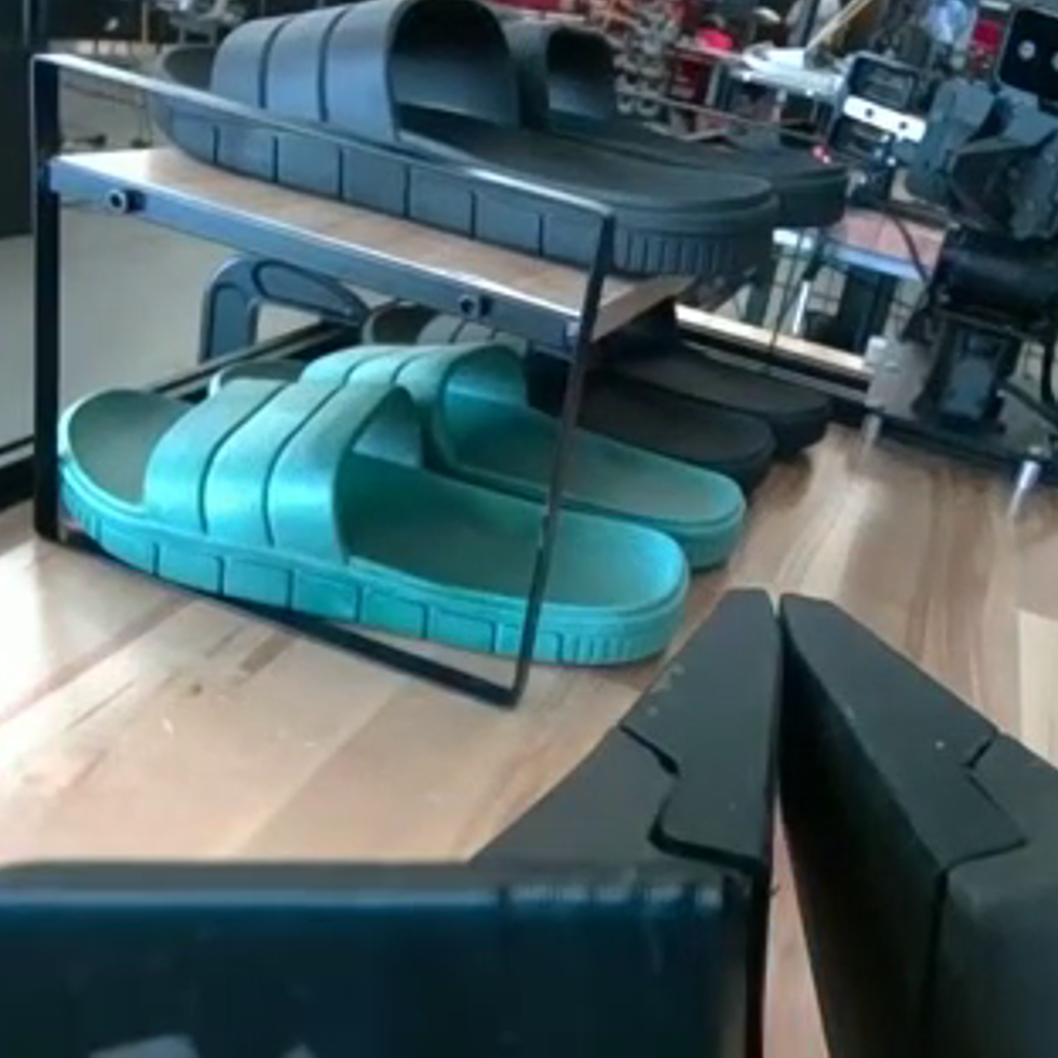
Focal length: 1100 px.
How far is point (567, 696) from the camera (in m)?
0.40
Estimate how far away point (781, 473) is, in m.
0.63
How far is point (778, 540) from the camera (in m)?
0.55
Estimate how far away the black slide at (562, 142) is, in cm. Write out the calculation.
True size ≈ 21.2 cm
Endpoints: (220, 47), (775, 201)
Apparent size = √((775 − 220)² + (201 − 47)²) = 576 px
Distance from the camera = focal length × true size ÷ apparent size = 1100 × 21.2 ÷ 576 = 40.5 cm
